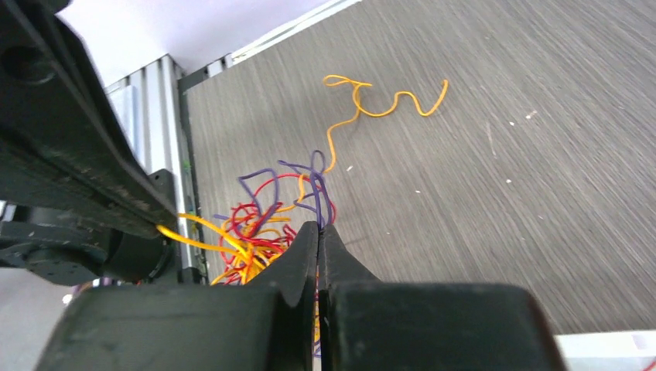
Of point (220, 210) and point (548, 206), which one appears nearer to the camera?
point (548, 206)

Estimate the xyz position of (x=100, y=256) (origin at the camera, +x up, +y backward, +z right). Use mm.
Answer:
(-52, -258, -173)

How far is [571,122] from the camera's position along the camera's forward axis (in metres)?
0.28

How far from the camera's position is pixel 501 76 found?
0.32 metres

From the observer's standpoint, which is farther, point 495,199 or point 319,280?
point 495,199

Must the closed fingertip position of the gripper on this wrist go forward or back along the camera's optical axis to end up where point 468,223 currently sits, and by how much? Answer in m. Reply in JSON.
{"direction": "forward", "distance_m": 0.122}

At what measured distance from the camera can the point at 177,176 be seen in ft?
1.30

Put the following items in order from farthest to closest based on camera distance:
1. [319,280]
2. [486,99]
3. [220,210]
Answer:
[220,210] > [486,99] > [319,280]

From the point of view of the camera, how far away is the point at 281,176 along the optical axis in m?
0.35

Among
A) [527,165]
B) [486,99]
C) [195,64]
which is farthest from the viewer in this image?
[195,64]

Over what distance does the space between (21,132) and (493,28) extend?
38.8 centimetres

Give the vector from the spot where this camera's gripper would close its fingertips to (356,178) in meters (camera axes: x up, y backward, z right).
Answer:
(0.028, -0.171, 0.034)

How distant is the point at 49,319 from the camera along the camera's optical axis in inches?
14.24

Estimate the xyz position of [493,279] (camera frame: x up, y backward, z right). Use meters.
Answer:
(-0.068, -0.250, 0.127)

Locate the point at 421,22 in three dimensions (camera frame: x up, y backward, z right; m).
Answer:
(0.189, -0.374, 0.109)

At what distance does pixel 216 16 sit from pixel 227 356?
1.784 ft

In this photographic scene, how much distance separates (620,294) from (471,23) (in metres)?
0.28

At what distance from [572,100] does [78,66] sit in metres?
0.34

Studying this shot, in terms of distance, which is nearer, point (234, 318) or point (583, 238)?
point (234, 318)

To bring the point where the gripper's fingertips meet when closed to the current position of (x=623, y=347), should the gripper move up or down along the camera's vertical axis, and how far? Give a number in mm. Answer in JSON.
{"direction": "down", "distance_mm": 55}

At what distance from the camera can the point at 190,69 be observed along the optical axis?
0.54 metres

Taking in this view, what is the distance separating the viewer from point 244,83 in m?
0.43

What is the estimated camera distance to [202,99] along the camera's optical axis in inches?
17.38

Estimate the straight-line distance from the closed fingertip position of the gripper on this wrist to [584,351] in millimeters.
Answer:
144

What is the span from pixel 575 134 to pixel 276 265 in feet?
0.95

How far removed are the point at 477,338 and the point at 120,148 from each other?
0.442 feet

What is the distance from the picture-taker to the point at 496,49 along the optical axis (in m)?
0.33
